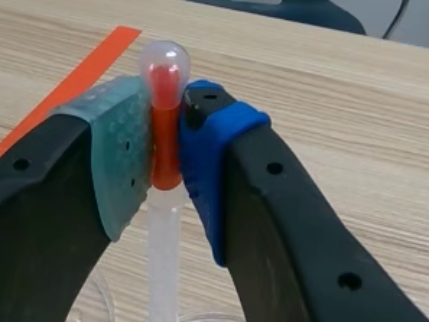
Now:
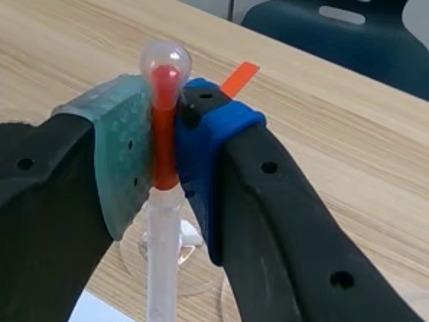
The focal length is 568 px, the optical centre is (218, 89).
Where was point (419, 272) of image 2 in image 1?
out of view
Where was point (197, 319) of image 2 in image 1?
out of view
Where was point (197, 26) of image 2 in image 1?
out of view
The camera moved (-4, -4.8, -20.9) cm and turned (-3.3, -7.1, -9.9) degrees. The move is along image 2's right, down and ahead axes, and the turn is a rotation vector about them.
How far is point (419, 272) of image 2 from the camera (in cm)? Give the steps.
In image 1: out of view, so can't triangulate
Estimated depth ≈ 46.0 cm
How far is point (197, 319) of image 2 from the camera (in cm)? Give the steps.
In image 1: out of view, so can't triangulate
Estimated depth ≈ 40.2 cm
